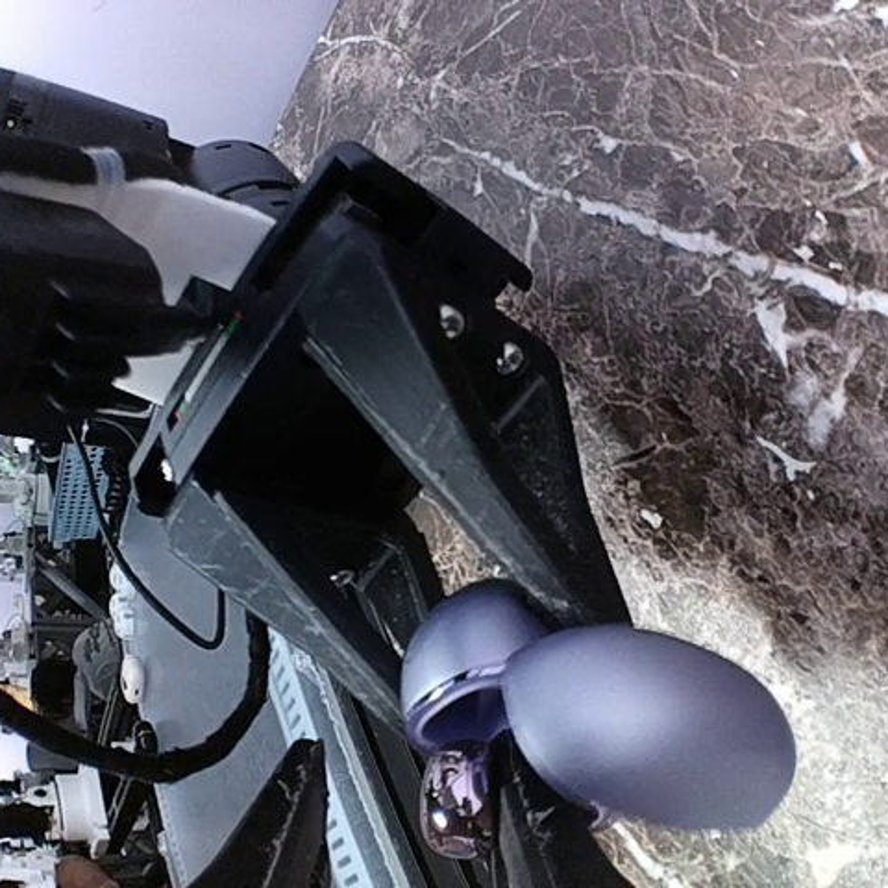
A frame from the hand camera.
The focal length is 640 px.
Exercise: find the lateral displacement from the fingertips to the lilac oval plastic charging case at pixel (483, 624). I need it in meters. Round it. Count right as positive. Answer: 0.01
how far forward must the claw go to be level with the lilac oval plastic charging case at pixel (483, 624)
I need it in meters. Round it. Answer: 0.01
